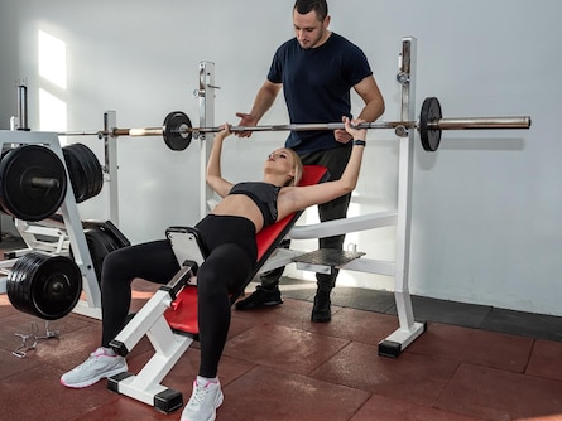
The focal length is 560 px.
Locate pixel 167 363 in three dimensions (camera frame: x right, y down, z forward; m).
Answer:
(-0.37, 0.50, 1.82)

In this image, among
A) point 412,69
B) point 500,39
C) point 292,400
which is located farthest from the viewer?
point 500,39

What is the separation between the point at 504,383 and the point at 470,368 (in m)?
0.16

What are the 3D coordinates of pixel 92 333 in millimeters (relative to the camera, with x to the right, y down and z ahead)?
(-854, 559, 2507)

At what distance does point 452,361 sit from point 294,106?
4.34 ft

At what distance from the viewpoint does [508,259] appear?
3.05 meters

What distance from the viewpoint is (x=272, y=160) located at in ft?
7.72

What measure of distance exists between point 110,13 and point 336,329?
3.06 metres

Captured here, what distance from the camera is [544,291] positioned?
2974mm

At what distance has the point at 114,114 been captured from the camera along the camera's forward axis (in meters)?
2.91

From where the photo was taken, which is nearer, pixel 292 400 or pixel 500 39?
pixel 292 400

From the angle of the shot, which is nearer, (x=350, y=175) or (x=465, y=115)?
(x=350, y=175)

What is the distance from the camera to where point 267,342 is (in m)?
2.46

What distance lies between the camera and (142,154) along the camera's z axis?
13.9 ft

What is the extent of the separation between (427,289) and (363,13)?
5.33 feet

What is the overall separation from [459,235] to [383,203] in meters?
0.45

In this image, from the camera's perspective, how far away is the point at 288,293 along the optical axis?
3338 mm

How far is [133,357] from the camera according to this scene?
87.2 inches

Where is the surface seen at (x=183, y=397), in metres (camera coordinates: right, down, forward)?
(-0.33, 0.63, 1.87)

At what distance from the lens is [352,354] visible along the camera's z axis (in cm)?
234

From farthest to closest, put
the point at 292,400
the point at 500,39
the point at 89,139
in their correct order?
the point at 89,139
the point at 500,39
the point at 292,400

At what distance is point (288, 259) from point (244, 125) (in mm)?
708
